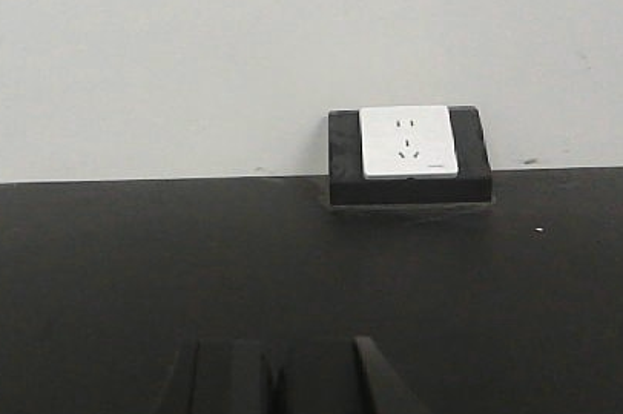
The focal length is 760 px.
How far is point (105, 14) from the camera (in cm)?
74.4
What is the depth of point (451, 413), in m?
0.395
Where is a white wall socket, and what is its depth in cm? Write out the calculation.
Location: (405, 140)
Opposite edges: (362, 143), (454, 140)
Size in the image = sqrt((454 - 362)^2 + (143 - 140)^2) = 92 px
True size: about 8.2 cm
Distance from the camera = focal length * true size / size in the image = 760 * 8.2 / 92 = 67.7 cm
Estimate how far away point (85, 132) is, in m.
0.790
